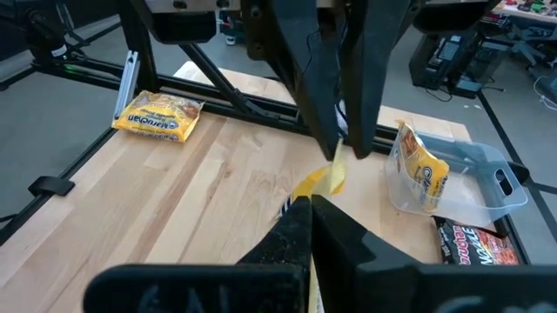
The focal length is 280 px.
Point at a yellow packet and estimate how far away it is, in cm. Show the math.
Pixel: (159, 116)
Opposite edges: (125, 108), (196, 123)
Size in pixels = sqrt((196 - 125)**2 + (123 - 108)**2) = 73 px
Physical size ~ 13.8 cm
Depth = focal length * physical size / size in pixels = 280 * 13.8 / 73 = 52.9 cm
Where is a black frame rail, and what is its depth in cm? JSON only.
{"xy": [231, 103], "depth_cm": 62.1}
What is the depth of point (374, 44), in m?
0.12
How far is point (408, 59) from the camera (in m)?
3.02
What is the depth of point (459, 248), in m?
0.42
